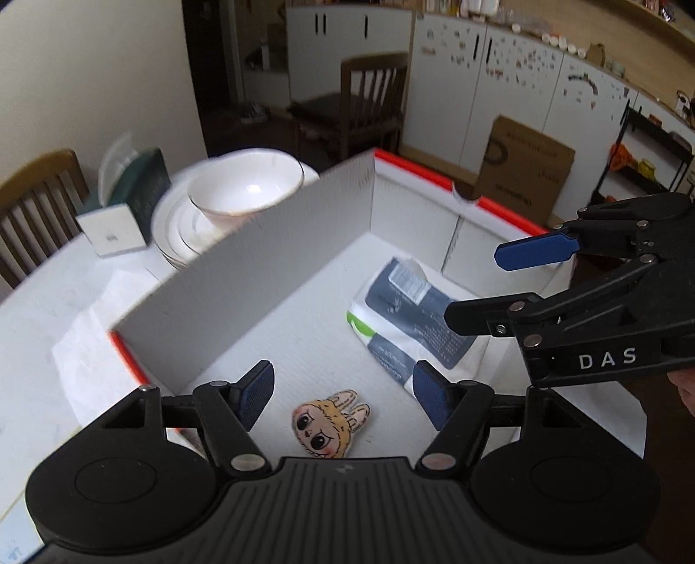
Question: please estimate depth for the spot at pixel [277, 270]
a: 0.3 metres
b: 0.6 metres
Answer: a

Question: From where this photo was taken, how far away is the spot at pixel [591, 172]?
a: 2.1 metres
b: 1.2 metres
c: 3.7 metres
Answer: b

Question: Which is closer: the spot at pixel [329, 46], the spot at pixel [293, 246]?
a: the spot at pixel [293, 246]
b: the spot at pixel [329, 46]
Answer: a

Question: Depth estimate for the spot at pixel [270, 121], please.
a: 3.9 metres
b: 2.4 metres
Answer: b

